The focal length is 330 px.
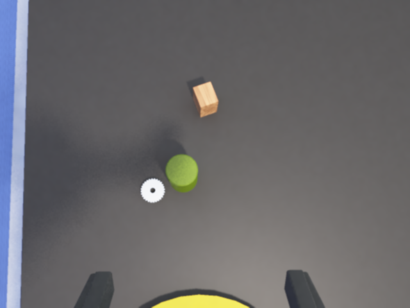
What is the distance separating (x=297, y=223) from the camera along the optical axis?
1.385 feet

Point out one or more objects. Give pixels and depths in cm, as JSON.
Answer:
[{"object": "block", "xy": [205, 99], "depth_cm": 41.7}, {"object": "gear", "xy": [148, 188], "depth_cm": 41.8}, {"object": "cylinder", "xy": [181, 172], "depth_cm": 37.0}]

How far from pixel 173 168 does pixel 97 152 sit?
12.5 centimetres

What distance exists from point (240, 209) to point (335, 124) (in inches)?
6.85

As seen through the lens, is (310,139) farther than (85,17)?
No

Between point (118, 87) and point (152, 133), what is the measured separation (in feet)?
0.27

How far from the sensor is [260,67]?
1.541ft

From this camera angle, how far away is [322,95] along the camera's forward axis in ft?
1.52

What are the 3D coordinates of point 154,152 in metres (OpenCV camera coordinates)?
(-0.067, -0.001, 0.437)

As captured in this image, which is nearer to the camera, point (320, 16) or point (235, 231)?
point (235, 231)

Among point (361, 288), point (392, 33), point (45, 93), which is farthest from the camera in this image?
point (392, 33)

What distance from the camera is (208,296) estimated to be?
385 millimetres

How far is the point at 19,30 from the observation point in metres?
1.17

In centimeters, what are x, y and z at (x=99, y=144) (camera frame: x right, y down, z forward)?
(-13.9, -1.2, 43.8)

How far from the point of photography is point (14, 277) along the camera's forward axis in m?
0.98

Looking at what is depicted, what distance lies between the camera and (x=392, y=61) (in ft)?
1.57

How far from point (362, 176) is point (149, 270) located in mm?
298

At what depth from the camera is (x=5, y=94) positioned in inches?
41.48
